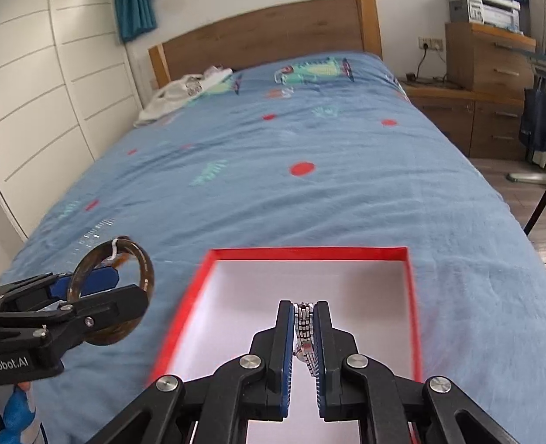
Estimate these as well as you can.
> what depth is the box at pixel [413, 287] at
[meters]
Roughly 0.214 m.
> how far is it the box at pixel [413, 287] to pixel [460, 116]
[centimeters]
Looks like 147.4 cm.
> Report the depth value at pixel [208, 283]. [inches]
The camera is 11.5 in from pixel [208, 283].
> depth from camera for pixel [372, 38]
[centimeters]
Depth: 127.9 cm.
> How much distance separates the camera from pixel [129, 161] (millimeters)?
Maybe 810 mm.
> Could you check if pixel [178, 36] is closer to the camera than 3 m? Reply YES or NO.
YES
